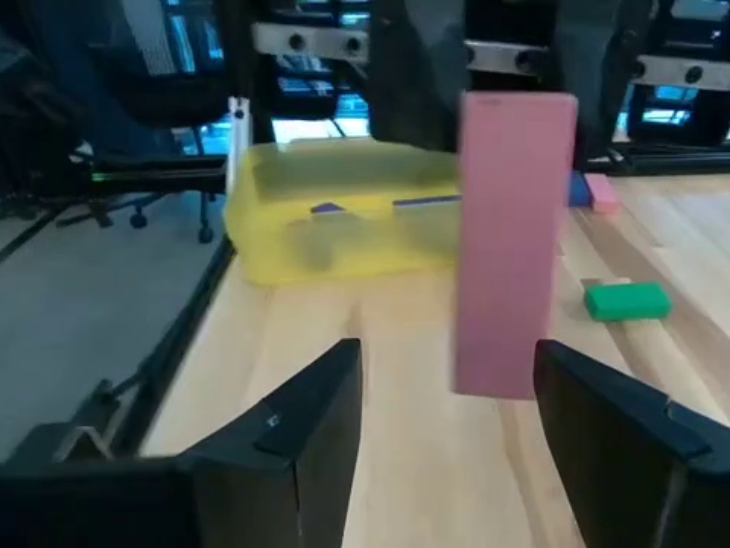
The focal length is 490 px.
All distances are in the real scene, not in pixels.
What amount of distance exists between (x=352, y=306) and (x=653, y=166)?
1.444 ft

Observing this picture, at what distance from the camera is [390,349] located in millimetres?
360

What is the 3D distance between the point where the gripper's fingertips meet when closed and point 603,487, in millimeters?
40

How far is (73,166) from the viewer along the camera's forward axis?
0.633 m

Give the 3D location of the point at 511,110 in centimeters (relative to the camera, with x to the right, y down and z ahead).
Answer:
(2.8, -3.1, 9.1)

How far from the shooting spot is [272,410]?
7.3 centimetres

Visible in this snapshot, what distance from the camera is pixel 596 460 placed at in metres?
0.076

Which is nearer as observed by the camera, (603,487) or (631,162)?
(603,487)

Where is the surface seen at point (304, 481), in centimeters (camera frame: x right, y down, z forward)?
(-0.8, 2.7, 6.4)

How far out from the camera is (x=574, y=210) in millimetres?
521

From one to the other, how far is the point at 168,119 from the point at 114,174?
1791 millimetres

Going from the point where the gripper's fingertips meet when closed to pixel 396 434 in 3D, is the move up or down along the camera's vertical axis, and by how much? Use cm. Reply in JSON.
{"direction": "down", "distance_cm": 7.8}

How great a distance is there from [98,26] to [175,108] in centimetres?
40.9

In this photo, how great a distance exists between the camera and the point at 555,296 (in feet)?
1.306

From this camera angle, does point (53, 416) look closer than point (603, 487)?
No

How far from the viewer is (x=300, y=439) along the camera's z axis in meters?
0.065

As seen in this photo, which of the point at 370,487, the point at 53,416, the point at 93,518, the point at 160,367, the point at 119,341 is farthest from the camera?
the point at 119,341

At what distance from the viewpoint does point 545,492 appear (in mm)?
255

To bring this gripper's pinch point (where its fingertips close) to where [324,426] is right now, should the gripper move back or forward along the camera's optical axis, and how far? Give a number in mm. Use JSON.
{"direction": "back", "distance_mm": 36}

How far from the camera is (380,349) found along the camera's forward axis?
14.19 inches

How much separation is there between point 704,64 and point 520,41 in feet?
0.210

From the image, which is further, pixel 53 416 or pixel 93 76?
pixel 93 76

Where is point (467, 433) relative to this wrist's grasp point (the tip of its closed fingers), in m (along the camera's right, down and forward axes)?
(0.041, 0.077, 0.186)

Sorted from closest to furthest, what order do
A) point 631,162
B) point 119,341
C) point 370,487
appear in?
point 370,487
point 631,162
point 119,341

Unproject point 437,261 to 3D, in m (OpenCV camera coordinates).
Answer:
(0.066, -0.012, 0.444)

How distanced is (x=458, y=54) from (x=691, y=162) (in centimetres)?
61.2

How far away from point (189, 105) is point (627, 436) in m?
2.415
